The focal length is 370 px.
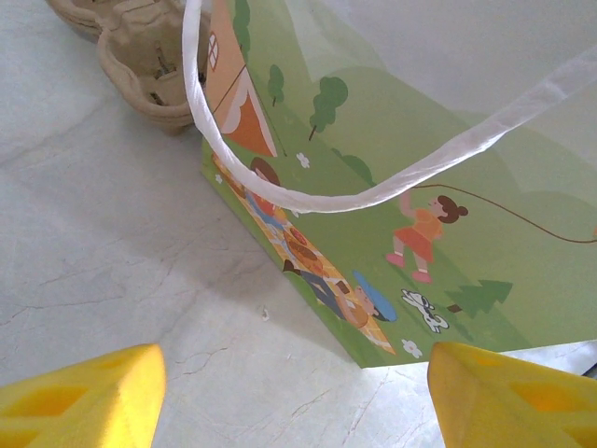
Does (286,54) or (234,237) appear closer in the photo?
(286,54)

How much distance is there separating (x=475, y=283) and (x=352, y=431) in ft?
0.580

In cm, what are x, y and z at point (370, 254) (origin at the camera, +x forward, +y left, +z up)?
(18.3, -3.9, -1.5)

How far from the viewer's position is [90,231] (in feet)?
0.903

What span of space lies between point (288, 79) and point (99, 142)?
0.728 feet

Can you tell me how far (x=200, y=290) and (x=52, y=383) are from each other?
0.681 feet

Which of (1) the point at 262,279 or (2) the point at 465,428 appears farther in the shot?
(1) the point at 262,279

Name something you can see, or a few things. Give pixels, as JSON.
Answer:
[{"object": "white handle", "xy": [280, 190]}]

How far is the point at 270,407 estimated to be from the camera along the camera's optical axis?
25.6cm

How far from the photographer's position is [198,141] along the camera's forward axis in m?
0.326

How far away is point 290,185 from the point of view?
7.55 inches

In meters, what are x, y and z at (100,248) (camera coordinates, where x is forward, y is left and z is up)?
(0.272, 0.144, -0.017)

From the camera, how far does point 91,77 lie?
1.076 feet

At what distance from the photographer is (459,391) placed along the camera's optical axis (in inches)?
3.08

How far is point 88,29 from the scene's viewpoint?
29.7cm

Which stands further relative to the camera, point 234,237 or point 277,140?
point 234,237

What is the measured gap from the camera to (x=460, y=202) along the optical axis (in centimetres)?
12.5

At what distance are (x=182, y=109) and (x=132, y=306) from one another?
0.149m
